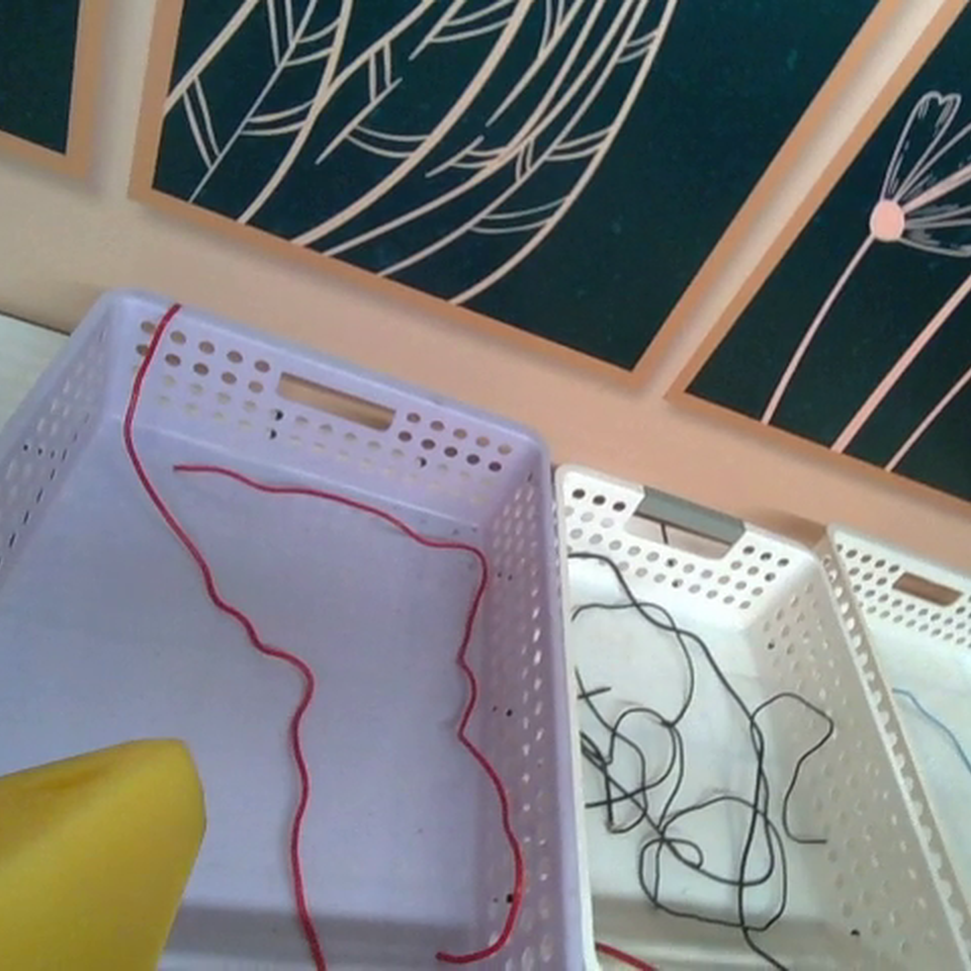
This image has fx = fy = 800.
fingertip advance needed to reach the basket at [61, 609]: 23.2 cm
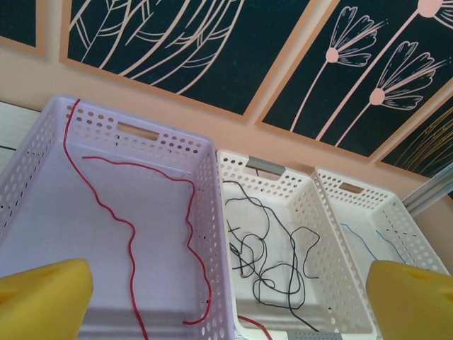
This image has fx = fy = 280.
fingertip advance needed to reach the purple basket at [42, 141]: 28.9 cm
